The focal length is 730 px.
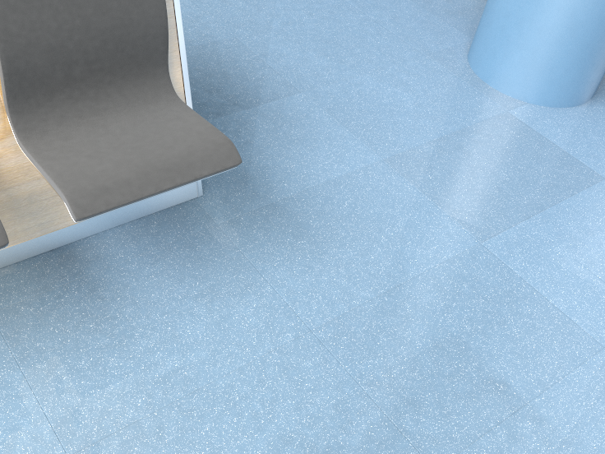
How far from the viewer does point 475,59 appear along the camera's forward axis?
10.9ft

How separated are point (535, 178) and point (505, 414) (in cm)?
111

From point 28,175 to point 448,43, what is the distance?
222cm

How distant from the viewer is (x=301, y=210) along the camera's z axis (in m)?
2.46

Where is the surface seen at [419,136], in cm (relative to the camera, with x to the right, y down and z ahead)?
(46, -35, 289)

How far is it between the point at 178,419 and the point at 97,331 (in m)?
0.35

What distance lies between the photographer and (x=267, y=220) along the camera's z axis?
2393 mm

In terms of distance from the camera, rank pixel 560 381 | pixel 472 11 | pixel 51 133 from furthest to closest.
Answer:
pixel 472 11
pixel 560 381
pixel 51 133

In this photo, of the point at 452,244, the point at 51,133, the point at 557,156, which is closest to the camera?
the point at 51,133

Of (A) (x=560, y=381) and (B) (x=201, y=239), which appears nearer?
(A) (x=560, y=381)

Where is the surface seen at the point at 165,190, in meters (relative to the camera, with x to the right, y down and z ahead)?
(-0.35, -0.09, 1.85)

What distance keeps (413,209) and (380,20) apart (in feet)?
4.55

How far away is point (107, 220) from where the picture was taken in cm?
222

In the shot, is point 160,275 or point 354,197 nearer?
point 160,275

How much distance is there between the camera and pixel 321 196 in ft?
8.29

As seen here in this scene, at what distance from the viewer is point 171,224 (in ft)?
7.56

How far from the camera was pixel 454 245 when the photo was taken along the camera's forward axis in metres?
2.46

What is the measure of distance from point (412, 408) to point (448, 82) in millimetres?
1723

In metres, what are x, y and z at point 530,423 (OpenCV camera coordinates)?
(0.60, 0.52, 2.00)

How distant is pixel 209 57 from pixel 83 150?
4.29 ft

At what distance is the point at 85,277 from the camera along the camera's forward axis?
2.09 meters

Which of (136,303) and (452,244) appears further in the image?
(452,244)

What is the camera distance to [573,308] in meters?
2.34
